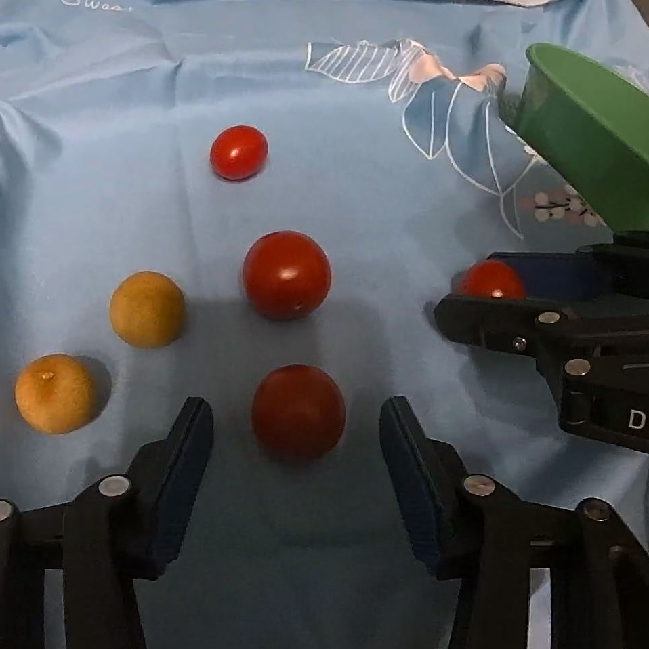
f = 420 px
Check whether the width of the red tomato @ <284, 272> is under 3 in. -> yes
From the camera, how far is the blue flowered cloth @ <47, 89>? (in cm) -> 18.0 cm
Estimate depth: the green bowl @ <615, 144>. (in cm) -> 14.8 cm
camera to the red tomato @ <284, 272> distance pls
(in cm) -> 13.6 cm
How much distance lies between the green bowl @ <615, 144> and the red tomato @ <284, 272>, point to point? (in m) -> 0.170 m
